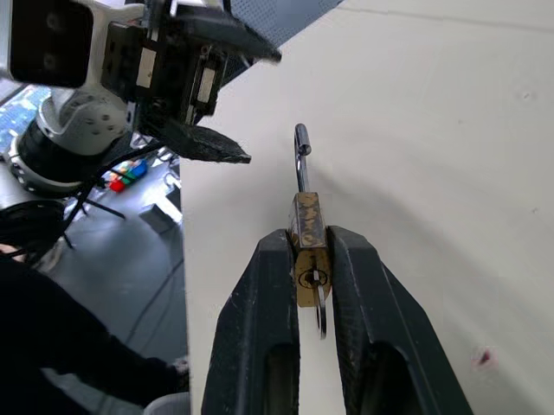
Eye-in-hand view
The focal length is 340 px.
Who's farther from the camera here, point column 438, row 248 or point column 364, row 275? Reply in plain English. I think point column 438, row 248.
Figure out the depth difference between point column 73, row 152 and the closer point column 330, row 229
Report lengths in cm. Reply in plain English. Point column 73, row 152 sits 17 cm further back.
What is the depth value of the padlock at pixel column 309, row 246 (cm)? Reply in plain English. Around 9 cm.
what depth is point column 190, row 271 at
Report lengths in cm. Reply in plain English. 31 cm or so.
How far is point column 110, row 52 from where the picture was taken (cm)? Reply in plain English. It's 16 cm away.
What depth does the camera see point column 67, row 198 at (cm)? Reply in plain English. That's 30 cm.
